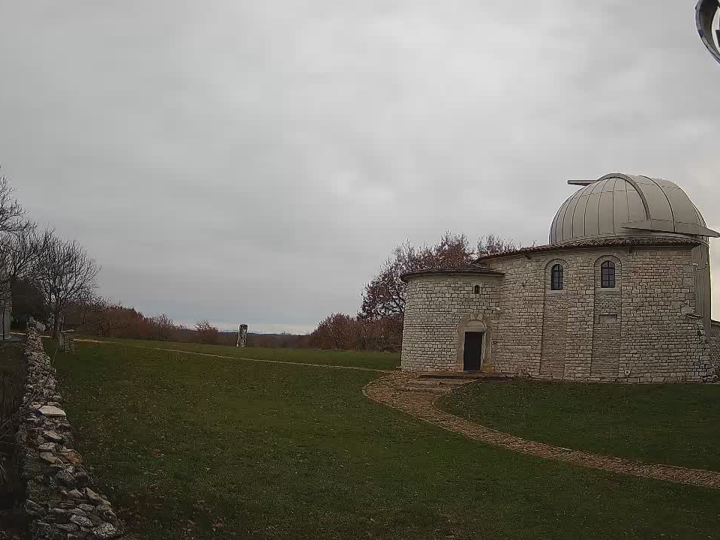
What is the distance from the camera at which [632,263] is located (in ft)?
75.7

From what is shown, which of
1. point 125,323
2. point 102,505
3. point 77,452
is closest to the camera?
point 102,505

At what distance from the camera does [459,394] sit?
819 inches

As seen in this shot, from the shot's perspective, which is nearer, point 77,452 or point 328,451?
point 77,452

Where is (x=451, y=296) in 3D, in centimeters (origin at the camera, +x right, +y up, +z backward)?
(432, -126, -2666)

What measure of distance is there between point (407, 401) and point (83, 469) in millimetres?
13031

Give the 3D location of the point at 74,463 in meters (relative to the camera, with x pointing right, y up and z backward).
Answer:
(-3.98, -2.71, -7.94)

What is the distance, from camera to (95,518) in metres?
7.08

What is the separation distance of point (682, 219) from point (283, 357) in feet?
69.0

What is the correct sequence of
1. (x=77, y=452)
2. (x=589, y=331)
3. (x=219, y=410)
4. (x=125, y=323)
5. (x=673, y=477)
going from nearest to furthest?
1. (x=77, y=452)
2. (x=673, y=477)
3. (x=219, y=410)
4. (x=589, y=331)
5. (x=125, y=323)

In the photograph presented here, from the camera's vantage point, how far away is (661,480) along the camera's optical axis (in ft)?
36.3

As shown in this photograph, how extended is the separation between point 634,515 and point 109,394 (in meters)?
13.5

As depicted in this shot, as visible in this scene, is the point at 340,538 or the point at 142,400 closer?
the point at 340,538

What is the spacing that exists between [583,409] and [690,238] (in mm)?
10656

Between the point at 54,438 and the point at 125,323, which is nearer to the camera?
the point at 54,438

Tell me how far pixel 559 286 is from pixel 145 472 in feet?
64.9

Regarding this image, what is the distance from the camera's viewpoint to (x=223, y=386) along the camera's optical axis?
64.4 feet

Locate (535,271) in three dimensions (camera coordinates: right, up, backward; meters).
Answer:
(7.84, -0.09, -25.16)

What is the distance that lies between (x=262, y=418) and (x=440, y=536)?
7.77 meters

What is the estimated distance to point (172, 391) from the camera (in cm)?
1771

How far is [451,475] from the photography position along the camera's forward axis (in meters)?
10.9

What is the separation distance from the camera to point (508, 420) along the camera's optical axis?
1706 cm

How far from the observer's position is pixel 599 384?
2223 centimetres
